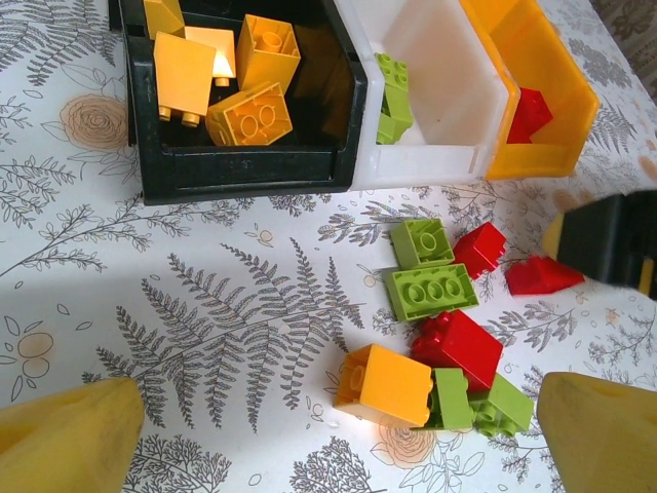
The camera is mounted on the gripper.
- distance camera the black bin at pixel 247,169
(Unit: inches) Roughly is fine.
- 8 in
- If you stretched a string from the black bin at pixel 247,169 straight to the orange-yellow brick at pixel 383,385, how long would it be? (Unit: inches) Roughly is fine.
- 5 in
- How much depth separates the orange-yellow brick at pixel 383,385 from point 380,168? (Unit: inches) Roughly is fine.
- 2 in
- Point 164,422 further away than point 477,174?
- no
- Depth check: is point 414,149 in front of point 22,145 from the camera's point of view?
- no
- Point 380,168 to point 240,44, how far? (Unit: inches) Roughly is fine.
- 5 in
- Distance of point 164,422 relative to point 22,145? (Unit: inches) Roughly is fine.
- 6 in
- depth of point 554,475
(Unit: inches) Roughly is fine.
- 10 in
